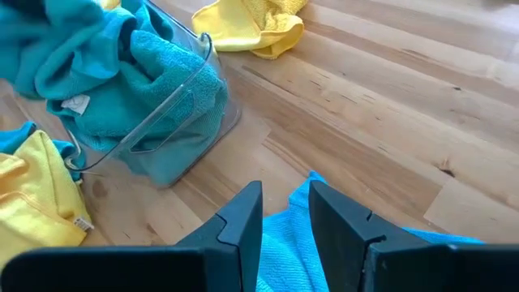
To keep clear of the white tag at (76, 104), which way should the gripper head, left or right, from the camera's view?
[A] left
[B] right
B

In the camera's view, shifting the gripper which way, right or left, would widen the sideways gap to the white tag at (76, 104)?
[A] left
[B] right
B

